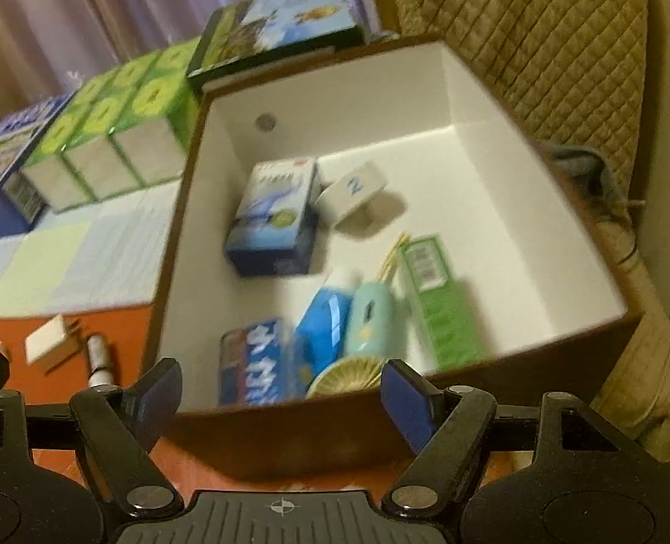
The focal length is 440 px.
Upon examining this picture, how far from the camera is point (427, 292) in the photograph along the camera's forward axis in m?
0.28

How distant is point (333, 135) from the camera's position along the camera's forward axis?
469 millimetres

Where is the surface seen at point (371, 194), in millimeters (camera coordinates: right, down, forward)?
(31, -65, 378)

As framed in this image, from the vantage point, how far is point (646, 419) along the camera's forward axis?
1.696 feet

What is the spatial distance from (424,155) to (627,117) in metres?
0.46

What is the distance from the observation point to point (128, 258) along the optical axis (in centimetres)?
45.9

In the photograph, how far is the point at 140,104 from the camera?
502 mm

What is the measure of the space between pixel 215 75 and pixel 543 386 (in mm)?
431

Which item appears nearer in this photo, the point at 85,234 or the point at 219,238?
the point at 219,238

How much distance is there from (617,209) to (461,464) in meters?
0.82

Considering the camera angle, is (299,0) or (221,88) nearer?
(221,88)

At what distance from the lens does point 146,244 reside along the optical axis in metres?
0.47

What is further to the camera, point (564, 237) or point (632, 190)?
point (632, 190)

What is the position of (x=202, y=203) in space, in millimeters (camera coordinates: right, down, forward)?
(-103, -54, 340)

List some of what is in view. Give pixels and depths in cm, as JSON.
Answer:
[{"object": "white plug", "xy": [353, 190], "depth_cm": 37.4}, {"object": "blue carton", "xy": [274, 220], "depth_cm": 37.7}, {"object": "green carton", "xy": [443, 304], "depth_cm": 26.9}, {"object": "small dark cylinder", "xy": [101, 355], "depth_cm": 35.4}, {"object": "blue tube", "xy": [325, 319], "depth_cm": 32.3}, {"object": "white charger", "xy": [48, 340], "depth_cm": 37.5}]

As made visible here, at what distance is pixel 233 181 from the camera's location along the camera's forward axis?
0.44 meters

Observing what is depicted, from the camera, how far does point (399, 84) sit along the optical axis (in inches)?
16.91

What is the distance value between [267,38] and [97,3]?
49.08 inches
